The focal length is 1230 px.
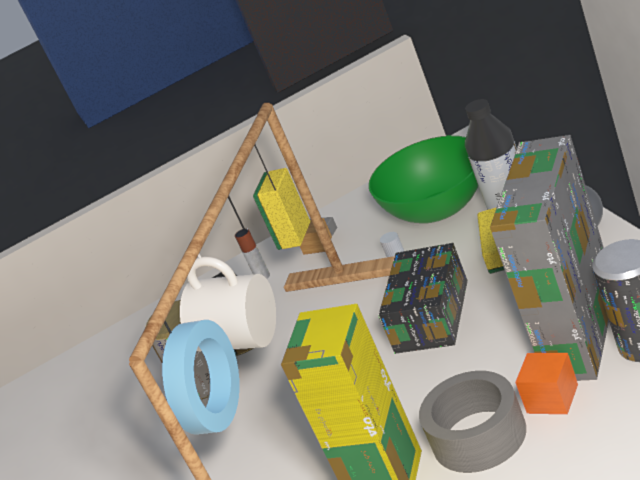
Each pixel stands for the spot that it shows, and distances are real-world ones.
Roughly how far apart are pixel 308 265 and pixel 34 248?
434 millimetres

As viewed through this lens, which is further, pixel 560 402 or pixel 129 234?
pixel 129 234

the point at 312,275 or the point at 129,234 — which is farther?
the point at 129,234

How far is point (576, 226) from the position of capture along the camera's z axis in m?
1.302

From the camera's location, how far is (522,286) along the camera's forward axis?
1.263 m

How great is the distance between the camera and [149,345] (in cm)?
116.7

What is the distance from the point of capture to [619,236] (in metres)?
1.505

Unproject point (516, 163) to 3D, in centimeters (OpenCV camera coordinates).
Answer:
(21.0, -8.2, 131.0)

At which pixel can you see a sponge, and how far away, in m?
(281,209), 1.514 m

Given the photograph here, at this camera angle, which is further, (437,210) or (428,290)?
(437,210)

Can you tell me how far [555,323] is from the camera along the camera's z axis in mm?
1280

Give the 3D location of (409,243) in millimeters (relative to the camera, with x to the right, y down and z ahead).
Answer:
(121, 5, 1663)

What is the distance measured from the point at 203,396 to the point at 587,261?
512 millimetres

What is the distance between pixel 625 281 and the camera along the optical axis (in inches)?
48.92

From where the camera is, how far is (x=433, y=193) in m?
1.739

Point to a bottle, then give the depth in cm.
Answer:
[488,150], 156.2 cm

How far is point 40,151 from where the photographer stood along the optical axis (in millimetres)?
4583

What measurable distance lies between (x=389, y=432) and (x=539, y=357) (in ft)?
0.620

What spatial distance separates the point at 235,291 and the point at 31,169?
332.9 centimetres
